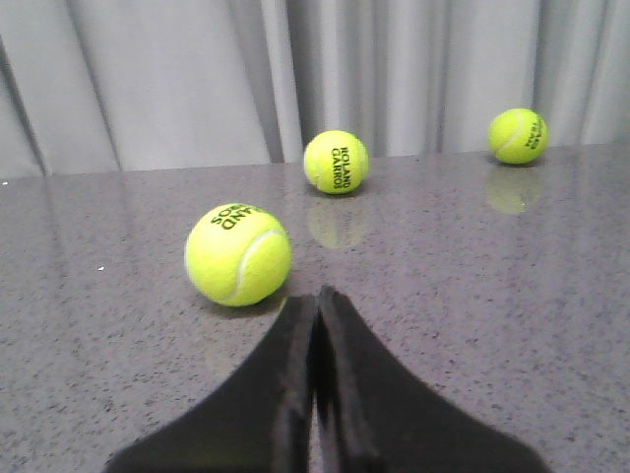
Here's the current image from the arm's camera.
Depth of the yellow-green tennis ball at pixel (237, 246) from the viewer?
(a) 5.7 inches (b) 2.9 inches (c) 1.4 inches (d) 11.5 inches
d

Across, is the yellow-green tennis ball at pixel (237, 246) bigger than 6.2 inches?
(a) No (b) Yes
a

